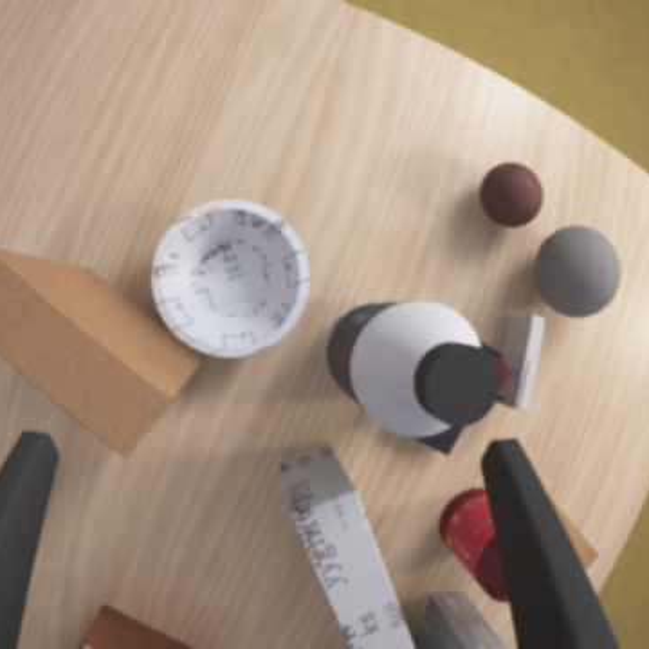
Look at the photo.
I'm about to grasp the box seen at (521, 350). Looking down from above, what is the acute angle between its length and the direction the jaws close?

About 80°.

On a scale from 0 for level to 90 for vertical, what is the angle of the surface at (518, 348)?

About 89°.

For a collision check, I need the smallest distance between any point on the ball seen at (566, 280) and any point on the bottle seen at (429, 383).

About 86 mm.

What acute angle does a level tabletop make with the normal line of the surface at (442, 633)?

About 0°.

